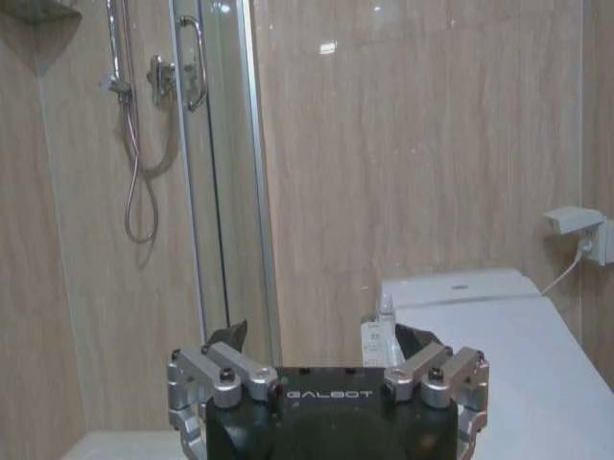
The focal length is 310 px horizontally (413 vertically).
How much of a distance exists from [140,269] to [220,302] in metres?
0.598

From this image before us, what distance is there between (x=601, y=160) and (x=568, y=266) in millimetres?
272

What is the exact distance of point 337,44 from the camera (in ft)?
3.516

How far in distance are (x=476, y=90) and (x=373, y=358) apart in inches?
30.23

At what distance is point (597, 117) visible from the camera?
956mm

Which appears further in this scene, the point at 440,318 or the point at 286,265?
the point at 286,265

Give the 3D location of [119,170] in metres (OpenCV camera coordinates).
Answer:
(-0.712, -0.179, 1.170)

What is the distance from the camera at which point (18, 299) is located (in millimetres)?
1071

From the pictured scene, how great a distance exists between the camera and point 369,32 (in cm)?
105.4

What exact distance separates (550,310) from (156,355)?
1.281 m

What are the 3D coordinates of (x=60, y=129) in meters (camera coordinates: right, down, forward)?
(-0.949, -0.298, 1.190)

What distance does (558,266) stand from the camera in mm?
1047

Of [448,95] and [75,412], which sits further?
[75,412]

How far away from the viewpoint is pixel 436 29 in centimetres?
103.0

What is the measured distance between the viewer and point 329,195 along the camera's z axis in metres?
1.130

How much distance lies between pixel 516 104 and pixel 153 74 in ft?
4.101

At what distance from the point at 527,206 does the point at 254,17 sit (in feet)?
3.505

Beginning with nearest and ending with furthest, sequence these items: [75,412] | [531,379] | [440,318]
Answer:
[531,379]
[440,318]
[75,412]

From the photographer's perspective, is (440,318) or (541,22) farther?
(541,22)

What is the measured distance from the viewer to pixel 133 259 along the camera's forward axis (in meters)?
1.192

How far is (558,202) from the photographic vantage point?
1040 millimetres

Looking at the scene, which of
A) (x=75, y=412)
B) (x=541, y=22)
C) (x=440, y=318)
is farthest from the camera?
(x=75, y=412)

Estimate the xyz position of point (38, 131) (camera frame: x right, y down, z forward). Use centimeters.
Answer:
(-100.5, -28.4, 115.8)
